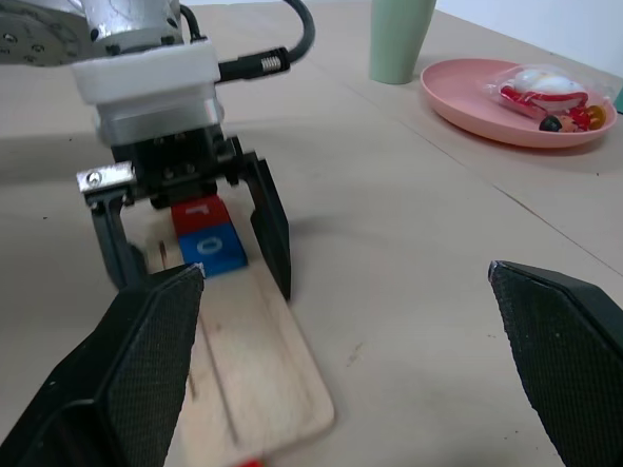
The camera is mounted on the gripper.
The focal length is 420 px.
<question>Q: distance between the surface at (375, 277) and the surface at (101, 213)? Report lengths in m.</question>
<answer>0.145 m</answer>
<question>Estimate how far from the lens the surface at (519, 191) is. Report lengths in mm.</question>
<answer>319 mm</answer>
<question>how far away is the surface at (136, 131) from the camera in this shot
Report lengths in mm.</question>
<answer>143 mm</answer>
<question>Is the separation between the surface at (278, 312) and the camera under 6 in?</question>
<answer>No</answer>
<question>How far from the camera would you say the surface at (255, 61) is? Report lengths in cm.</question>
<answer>16.7 cm</answer>
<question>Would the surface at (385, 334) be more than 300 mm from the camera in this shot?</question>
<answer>No</answer>
